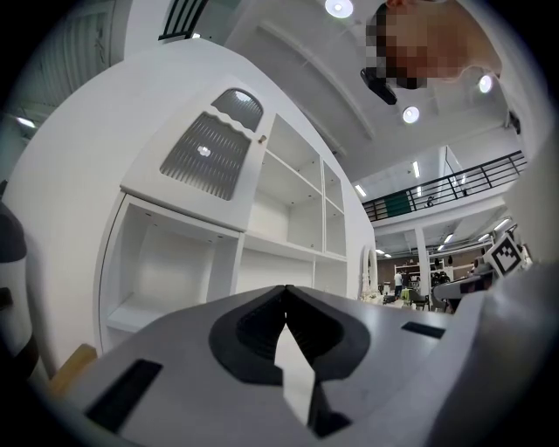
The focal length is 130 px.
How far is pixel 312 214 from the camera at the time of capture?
691 millimetres

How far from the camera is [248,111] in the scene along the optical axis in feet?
1.368

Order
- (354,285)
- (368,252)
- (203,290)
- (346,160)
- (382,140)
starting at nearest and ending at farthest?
(203,290), (354,285), (368,252), (382,140), (346,160)

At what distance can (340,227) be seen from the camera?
84.9 centimetres

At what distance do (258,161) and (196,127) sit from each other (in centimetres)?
20.9

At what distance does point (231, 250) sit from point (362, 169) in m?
5.576

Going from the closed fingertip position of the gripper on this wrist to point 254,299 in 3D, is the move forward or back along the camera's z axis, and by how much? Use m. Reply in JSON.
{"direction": "back", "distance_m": 0.026}

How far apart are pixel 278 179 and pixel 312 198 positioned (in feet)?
0.762

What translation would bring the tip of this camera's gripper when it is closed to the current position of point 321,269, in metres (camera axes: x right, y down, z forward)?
(0.266, 0.269, 0.754)

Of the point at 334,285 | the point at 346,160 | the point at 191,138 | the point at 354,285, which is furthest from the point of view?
the point at 346,160

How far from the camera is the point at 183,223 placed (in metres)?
0.261

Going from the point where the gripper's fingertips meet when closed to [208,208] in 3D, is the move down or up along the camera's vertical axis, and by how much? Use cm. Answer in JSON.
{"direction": "up", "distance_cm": 8.6}

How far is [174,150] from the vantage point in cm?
23.6

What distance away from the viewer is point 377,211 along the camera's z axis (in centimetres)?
371.8

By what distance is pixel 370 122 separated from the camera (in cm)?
336.6

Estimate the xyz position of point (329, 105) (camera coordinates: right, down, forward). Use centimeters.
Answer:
(155.0, -386.1, 332.2)

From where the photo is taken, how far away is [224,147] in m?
0.330

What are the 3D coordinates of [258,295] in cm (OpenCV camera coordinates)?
(-1.8, 5.4, 8.9)

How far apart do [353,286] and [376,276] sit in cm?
79.1

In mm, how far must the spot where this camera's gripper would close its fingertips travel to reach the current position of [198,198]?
269

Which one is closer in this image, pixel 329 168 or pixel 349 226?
pixel 329 168

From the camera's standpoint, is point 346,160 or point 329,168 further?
point 346,160

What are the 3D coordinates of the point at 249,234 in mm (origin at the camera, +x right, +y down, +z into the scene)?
(-90, 32, 352)

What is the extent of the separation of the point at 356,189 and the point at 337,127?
2544 millimetres

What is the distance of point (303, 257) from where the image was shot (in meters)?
0.668

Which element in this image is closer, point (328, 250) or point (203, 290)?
point (203, 290)

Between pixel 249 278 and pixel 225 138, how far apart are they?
1.920 feet
